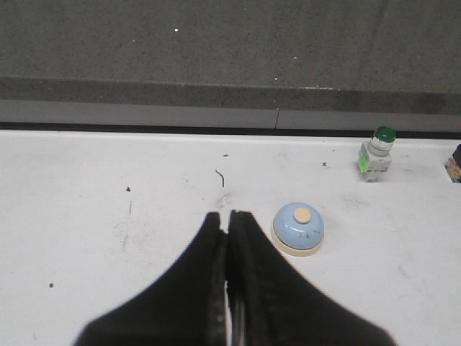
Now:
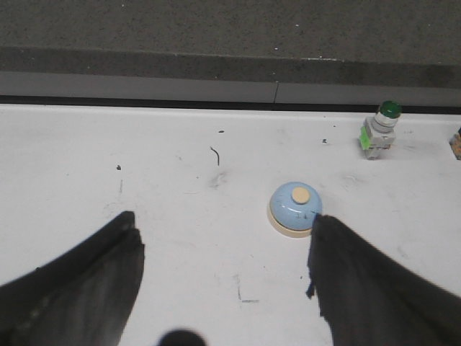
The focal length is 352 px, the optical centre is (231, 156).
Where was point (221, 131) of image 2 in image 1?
[225, 155]
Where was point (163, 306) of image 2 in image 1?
hidden
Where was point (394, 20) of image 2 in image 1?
[386, 52]
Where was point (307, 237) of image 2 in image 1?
[310, 256]
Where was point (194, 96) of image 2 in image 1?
[200, 123]
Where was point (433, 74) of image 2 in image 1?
[424, 101]
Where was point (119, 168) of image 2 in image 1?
[128, 190]
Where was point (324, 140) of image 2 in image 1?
[324, 164]
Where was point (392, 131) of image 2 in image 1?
[388, 155]
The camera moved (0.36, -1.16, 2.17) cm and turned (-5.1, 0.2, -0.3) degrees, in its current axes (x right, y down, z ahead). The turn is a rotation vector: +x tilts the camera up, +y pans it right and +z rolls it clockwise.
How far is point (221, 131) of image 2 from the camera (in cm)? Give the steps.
In image 1: (225, 155)
Lens distortion: small
With the camera's turn undone = (225, 155) rotated by (5.1, -0.2, 0.3) degrees = (224, 124)
Parallax in y = 124 - 131 = -7 px, too small to triangulate
Depth: about 49.7 cm
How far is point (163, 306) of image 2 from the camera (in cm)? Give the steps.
In image 1: hidden, so can't triangulate
Depth: about 34.4 cm
